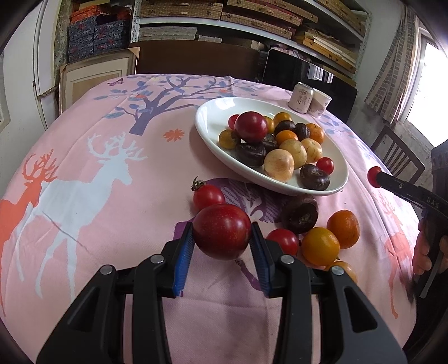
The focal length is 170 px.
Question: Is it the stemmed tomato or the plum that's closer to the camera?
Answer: the plum

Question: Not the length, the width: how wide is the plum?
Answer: 36 millimetres

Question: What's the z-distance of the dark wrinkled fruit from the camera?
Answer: 153 millimetres

